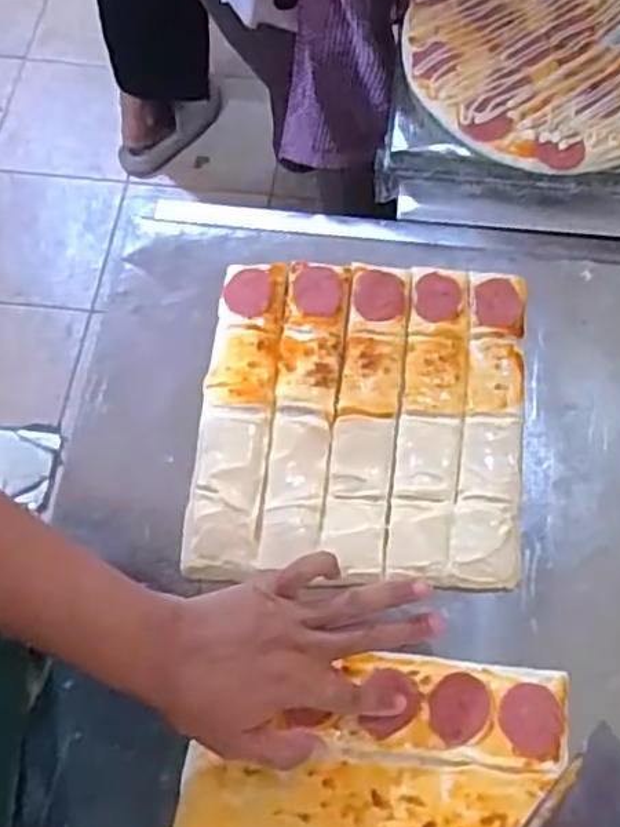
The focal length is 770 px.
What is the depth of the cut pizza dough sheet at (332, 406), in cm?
59.6
